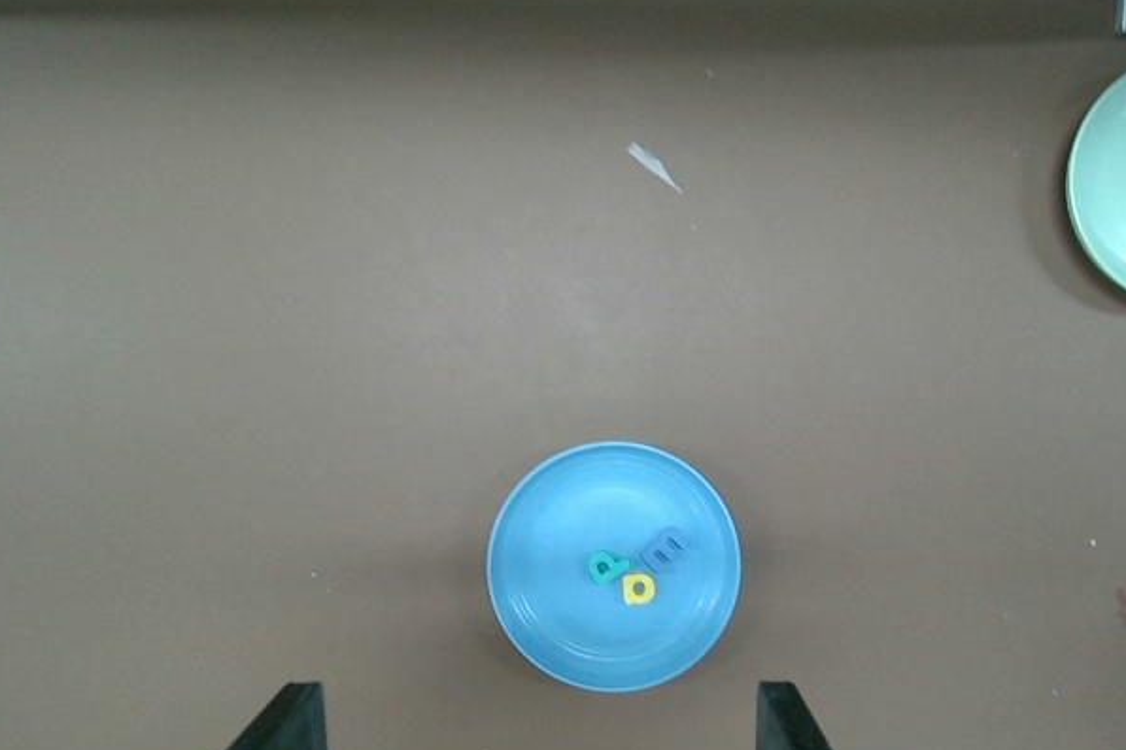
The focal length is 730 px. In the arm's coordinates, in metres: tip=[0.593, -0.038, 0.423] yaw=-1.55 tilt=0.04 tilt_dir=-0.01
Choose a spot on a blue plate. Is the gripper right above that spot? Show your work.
Blue plate: at (607, 497)
Going straight down, the gripper lands at: (577, 475)
Offset right in the image ≈ 0.024 m
Offset up in the image ≈ -0.018 m
Image right, in the arm's axes = (cos(yaw), sin(yaw)) = (cos(-1.55), sin(-1.55)) = (0.021, -1.000)
Image up, in the arm's axes = (-sin(yaw), cos(yaw)) = (1.000, 0.021)
Move = offset right × image right + offset up × image up = 0.024 × (0.021, -1.000) + (-0.018) × (1.000, 0.021) = (-0.017, -0.024) m
New position = tip + move = (0.593, -0.038) + (-0.017, -0.024) = (0.576, -0.062) m
Length of the move = √((-0.017)² + (-0.024)²) = 0.029 m
Lined up (within 0.02 m)? 0.029 ≥ 0.02, so no
